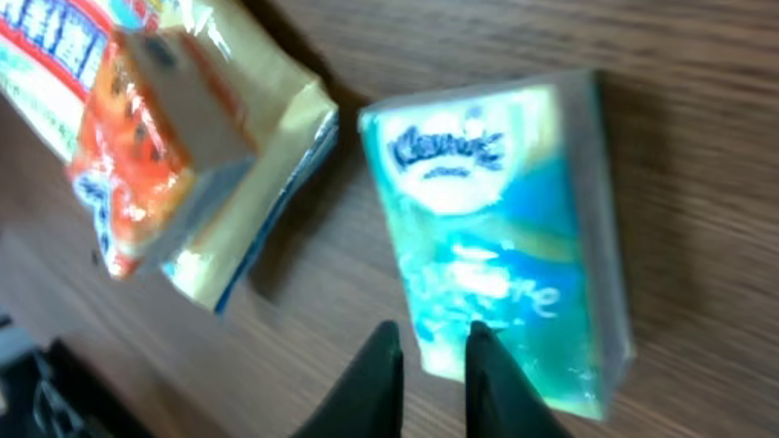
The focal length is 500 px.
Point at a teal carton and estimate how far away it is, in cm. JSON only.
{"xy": [488, 161], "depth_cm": 10.2}
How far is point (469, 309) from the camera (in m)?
0.117
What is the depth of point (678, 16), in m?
0.098
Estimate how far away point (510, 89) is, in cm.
9.7
